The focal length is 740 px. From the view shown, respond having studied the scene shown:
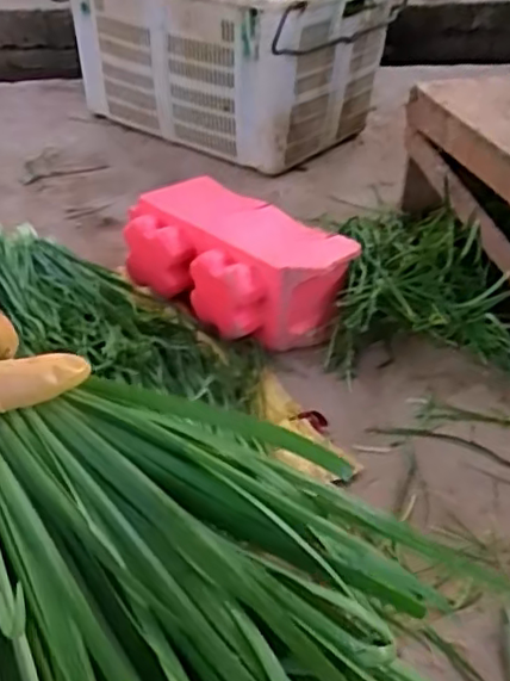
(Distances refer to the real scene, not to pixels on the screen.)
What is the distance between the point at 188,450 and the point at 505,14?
265.6 centimetres

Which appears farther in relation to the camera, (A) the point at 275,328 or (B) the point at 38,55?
(B) the point at 38,55

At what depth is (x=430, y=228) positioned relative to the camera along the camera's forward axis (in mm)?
1280

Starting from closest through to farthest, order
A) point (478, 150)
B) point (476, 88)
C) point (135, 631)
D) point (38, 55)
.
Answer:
point (135, 631) → point (478, 150) → point (476, 88) → point (38, 55)

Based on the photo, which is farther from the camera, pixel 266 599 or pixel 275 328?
pixel 275 328

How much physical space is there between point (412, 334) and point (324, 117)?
0.675m

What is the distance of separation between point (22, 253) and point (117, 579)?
0.847 metres

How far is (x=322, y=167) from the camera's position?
5.527 ft

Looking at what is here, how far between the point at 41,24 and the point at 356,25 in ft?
3.733

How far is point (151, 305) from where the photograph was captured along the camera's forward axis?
3.613 ft

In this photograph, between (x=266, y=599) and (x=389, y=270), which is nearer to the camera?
(x=266, y=599)

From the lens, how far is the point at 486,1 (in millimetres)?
2539

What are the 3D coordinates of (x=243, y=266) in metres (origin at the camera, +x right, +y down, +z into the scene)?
(-0.017, -0.106, 1.056)

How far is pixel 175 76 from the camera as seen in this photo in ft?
5.312

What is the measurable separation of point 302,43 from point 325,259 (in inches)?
22.69

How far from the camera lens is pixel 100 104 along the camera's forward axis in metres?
1.819

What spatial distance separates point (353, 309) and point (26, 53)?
166.0cm

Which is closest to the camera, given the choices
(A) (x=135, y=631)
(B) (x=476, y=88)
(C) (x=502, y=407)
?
(A) (x=135, y=631)

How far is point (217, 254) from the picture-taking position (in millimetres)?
1077

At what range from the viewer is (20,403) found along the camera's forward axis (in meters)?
0.302

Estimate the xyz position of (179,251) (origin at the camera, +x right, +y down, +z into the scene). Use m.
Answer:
(-0.117, -0.137, 1.128)

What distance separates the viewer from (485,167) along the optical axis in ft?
3.842

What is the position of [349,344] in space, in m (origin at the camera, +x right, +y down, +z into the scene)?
(0.142, 0.005, 1.124)
